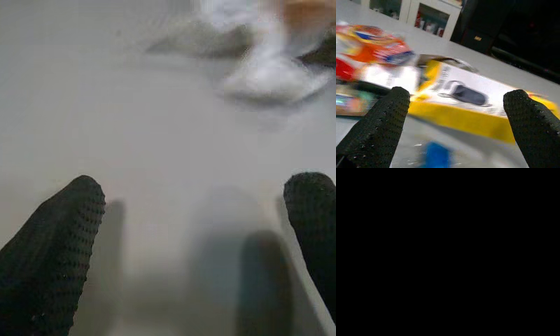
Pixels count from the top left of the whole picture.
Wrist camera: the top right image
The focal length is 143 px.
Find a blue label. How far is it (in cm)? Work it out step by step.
Location: (435, 155)
Edge pixels: (425, 155), (450, 155)
Span in the image = 450 - 425 = 25 px
True span: about 2.2 cm
Distance = focal length * true span / span in the image = 143 * 2.2 / 25 = 12.6 cm
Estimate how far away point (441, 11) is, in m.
0.970
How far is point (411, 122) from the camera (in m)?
0.192
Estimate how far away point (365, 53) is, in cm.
21.2
